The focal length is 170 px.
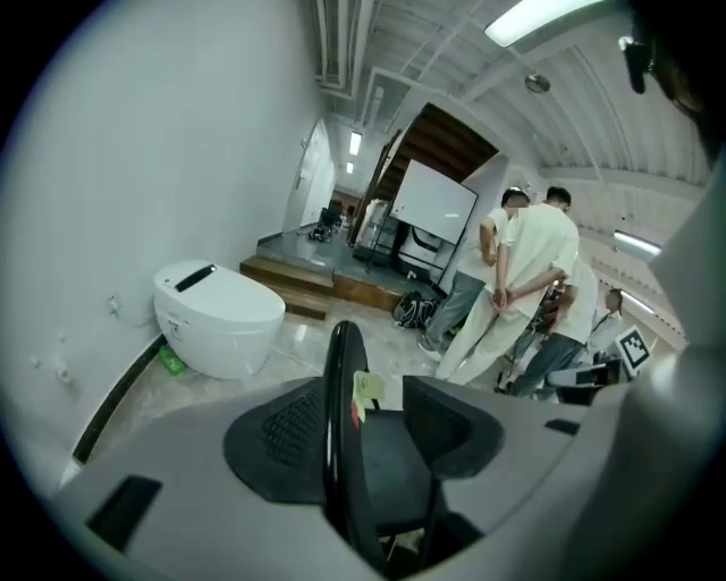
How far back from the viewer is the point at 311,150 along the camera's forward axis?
2.46 meters

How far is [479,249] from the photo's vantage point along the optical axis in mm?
1261

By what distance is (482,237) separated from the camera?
110.8 cm

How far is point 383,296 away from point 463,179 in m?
2.64

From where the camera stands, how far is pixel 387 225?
2.82 m

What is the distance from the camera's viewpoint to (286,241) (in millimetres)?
2547

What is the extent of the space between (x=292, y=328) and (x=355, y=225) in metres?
3.03

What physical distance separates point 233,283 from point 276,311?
12.22 inches

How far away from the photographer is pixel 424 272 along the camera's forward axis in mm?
3054

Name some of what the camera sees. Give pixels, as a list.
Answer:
- backrest [336, 454]

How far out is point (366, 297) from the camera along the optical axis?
2.12 metres

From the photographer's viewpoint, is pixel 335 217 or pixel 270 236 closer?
pixel 270 236

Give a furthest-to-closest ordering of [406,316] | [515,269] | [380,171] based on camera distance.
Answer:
[380,171] > [406,316] > [515,269]

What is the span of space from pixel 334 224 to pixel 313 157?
9.448 feet

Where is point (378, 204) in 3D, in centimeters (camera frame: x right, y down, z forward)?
(18.7, -150.3, 273.6)

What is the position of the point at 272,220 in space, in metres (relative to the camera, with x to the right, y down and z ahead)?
(-1.331, -1.013, 2.130)

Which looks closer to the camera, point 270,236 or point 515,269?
point 515,269

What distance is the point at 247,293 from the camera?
77.3 cm
